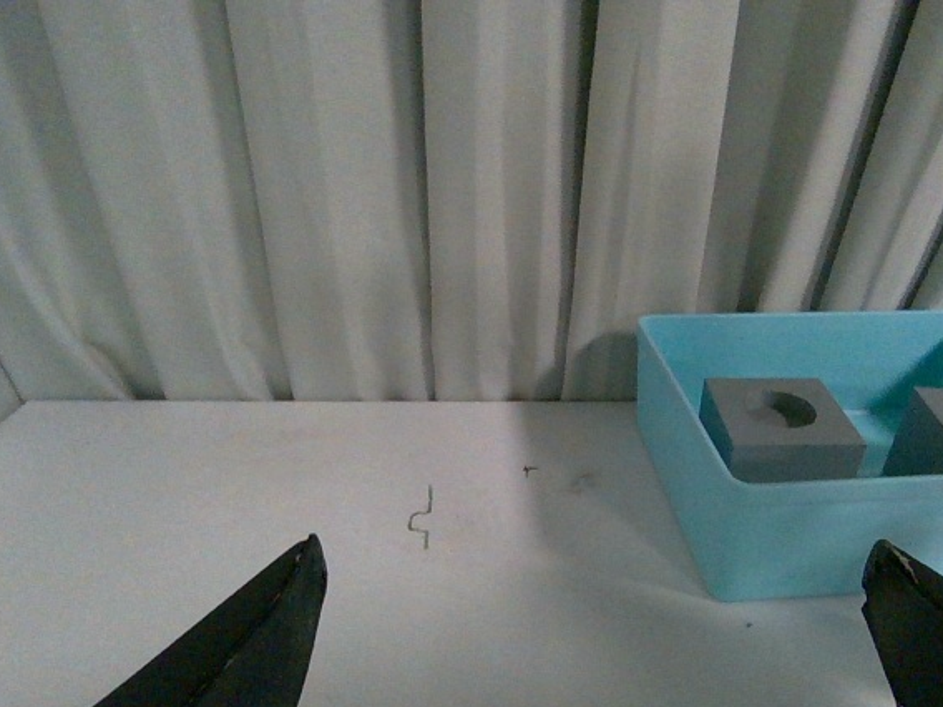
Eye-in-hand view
(1) Need the left-right offset of the blue box at pixel 771,546 wrt the fingertips.
Solution: Right 5.7 in
(2) Where does the round-recess gray cube at pixel 789,458 sit laterally compared with the fingertips?
Solution: Right 6.5 in
(3) gripper cam: up or down to line up with the blue box at pixel 771,546?
Solution: Down
